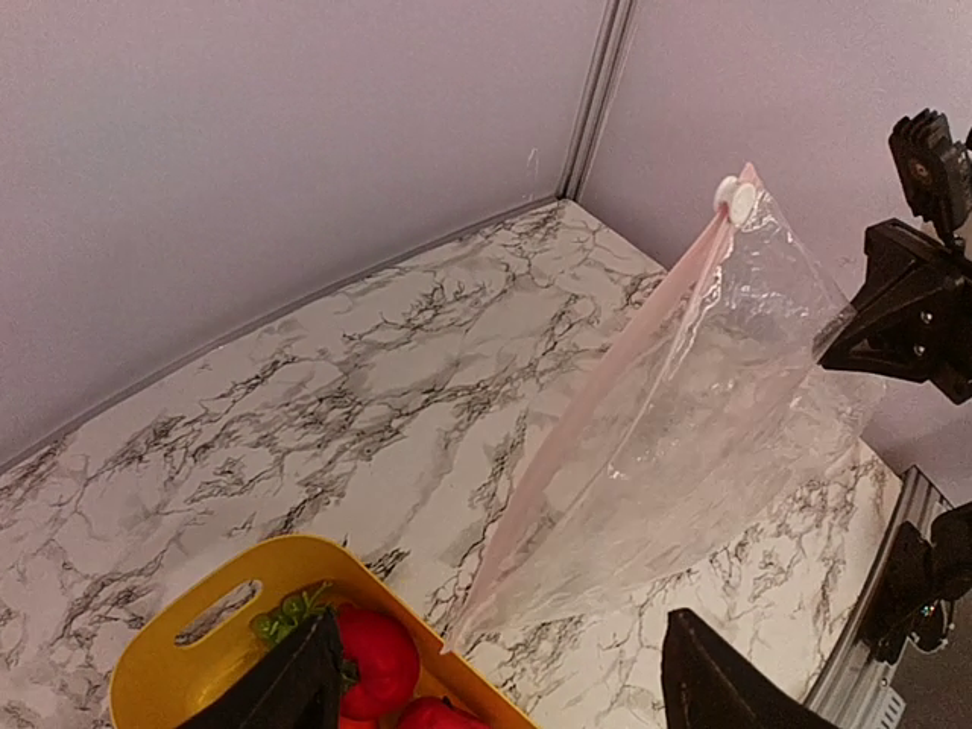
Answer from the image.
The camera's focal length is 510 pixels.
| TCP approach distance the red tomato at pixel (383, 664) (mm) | 116 |
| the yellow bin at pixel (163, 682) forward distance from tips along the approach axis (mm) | 88 |
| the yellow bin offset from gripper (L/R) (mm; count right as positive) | -238 |
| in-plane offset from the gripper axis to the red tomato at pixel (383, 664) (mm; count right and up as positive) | [-71, -192] |
